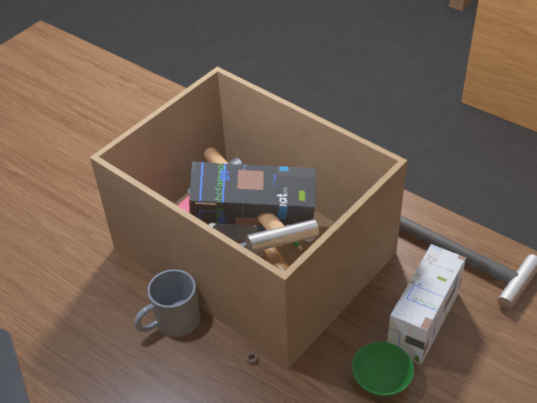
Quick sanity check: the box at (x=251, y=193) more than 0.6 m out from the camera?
yep
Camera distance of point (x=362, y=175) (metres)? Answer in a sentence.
Its depth is about 1.32 m.
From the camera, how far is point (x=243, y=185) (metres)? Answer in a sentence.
That's 1.25 m.
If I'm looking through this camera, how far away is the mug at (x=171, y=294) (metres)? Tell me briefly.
About 1.33 m from the camera.
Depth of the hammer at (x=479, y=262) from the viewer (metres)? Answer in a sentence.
The camera is 1.35 m from the hammer at (x=479, y=262).
